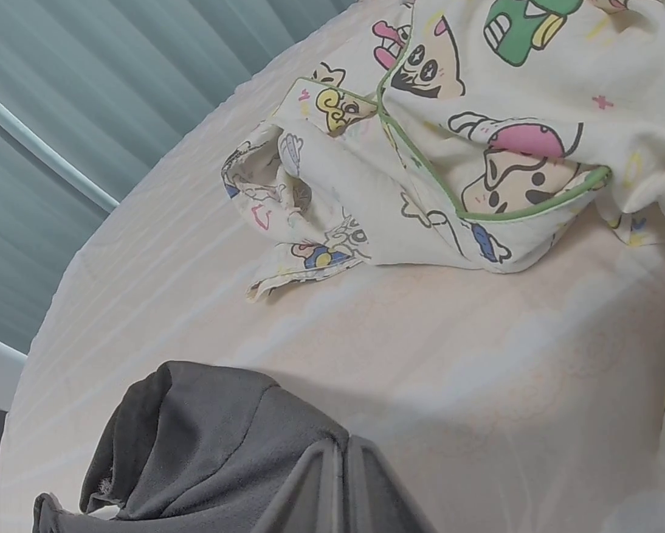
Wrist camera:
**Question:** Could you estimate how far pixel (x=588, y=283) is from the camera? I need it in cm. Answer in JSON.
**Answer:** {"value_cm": 10.6}

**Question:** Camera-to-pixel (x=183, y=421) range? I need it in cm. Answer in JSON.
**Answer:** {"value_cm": 16.5}

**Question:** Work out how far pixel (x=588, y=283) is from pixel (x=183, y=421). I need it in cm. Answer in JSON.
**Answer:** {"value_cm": 22.0}

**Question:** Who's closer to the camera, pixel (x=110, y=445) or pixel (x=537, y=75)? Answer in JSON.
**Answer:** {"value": "pixel (x=537, y=75)"}

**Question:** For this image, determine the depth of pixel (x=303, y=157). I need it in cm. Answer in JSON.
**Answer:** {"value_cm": 17.1}

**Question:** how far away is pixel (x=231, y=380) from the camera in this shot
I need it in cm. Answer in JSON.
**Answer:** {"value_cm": 16.3}

